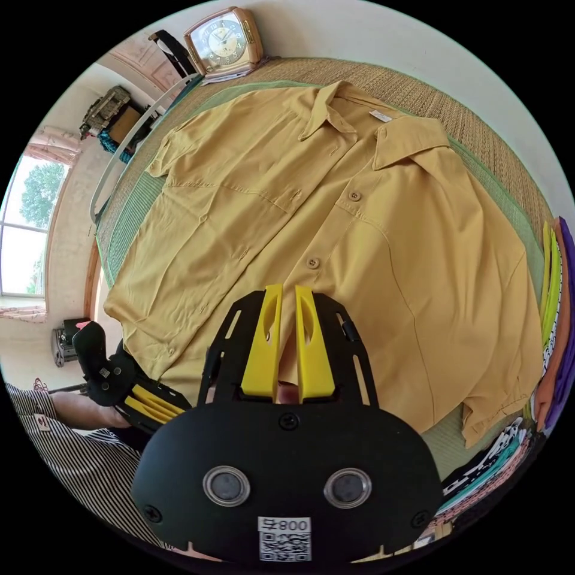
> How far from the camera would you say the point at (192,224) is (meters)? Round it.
0.22 m
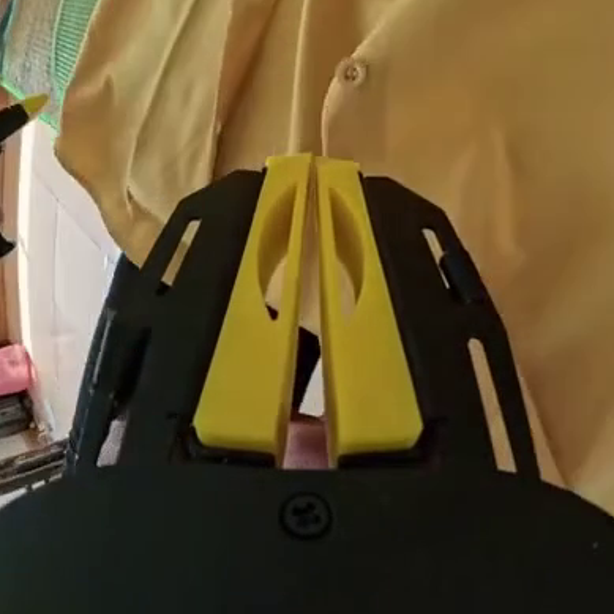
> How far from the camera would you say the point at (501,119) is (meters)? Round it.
0.17 m
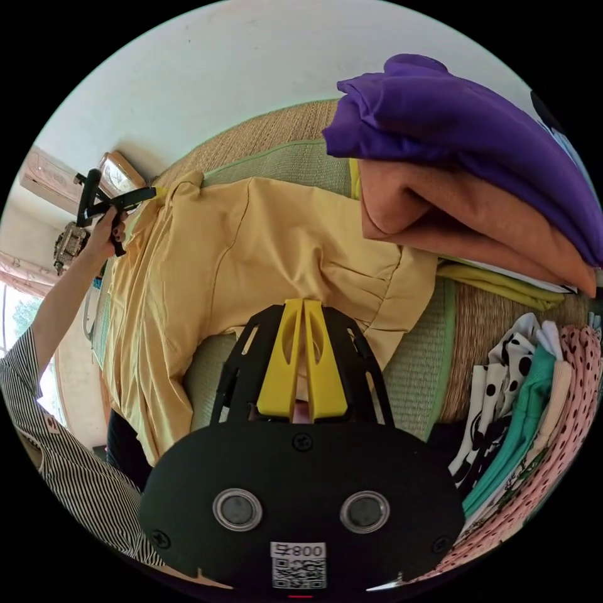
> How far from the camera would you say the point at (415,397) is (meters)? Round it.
0.13 m
